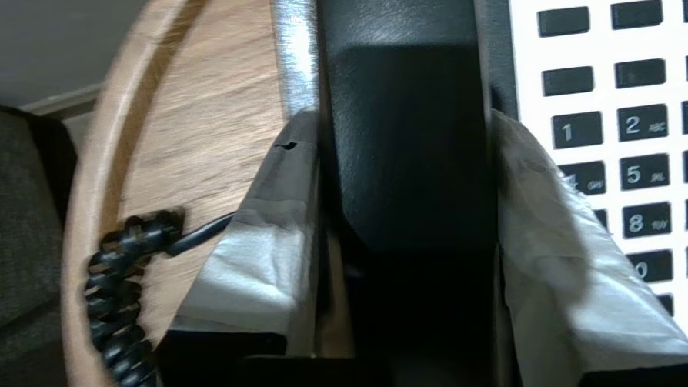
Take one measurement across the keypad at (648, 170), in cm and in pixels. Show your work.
Physical size ≈ 1.5 cm
Opposite edges: (620, 174), (668, 168)
Apparent size = sqrt((668 - 620)^2 + (174 - 168)^2) = 48 px
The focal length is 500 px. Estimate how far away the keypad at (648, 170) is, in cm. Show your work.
Depth = focal length * physical size / apparent size = 500 * 1.5 / 48 = 15.6 cm
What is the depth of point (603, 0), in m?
0.147
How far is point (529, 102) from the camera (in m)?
0.149
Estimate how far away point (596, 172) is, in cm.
15.2
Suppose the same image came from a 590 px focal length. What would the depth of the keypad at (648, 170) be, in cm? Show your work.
Depth = focal length * physical size / apparent size = 590 * 1.5 / 48 = 18.4 cm
